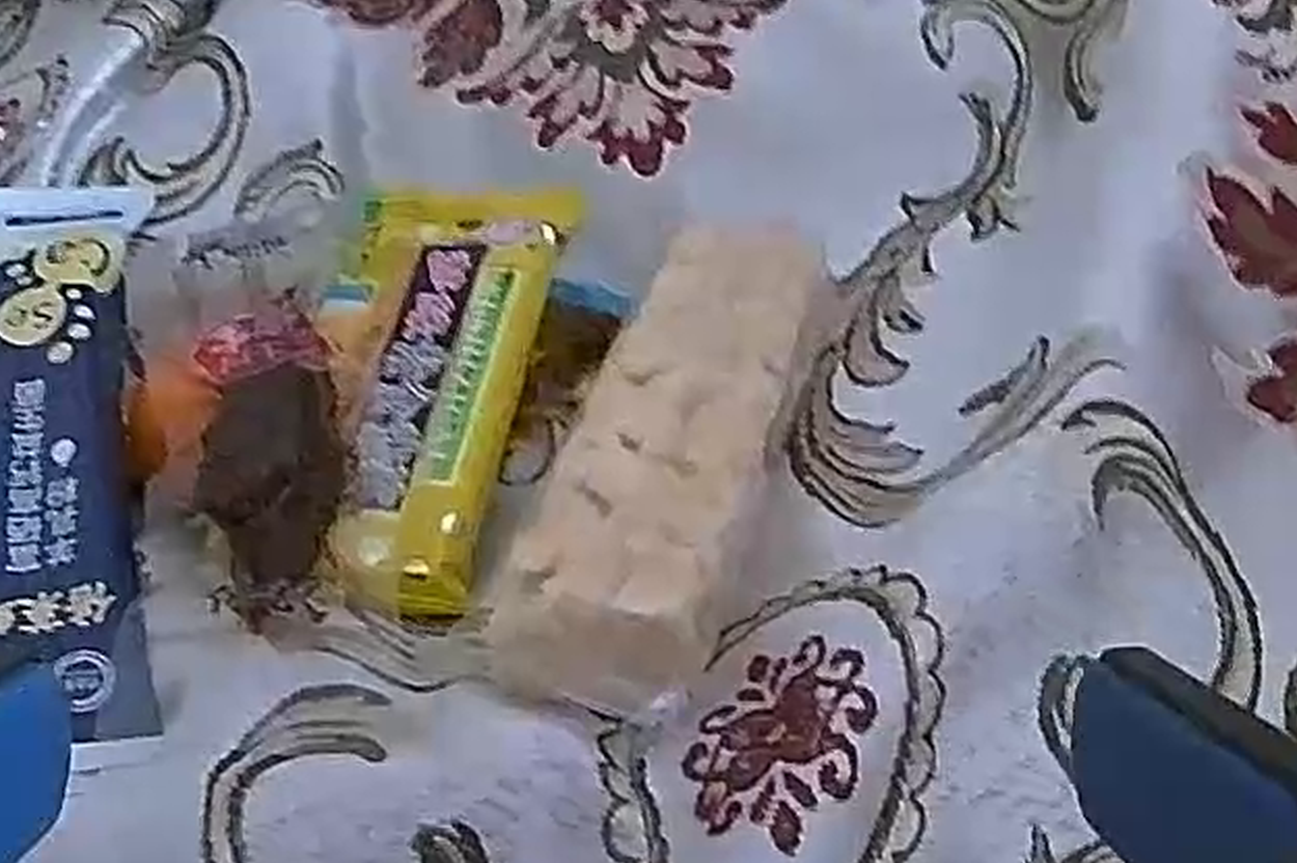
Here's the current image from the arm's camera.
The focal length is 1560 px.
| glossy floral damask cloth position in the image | (1281,148) |
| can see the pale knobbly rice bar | 1 |
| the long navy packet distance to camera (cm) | 29.2 |
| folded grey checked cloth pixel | folded grey checked cloth not found |
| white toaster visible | 0 |
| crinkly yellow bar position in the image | (455,397) |
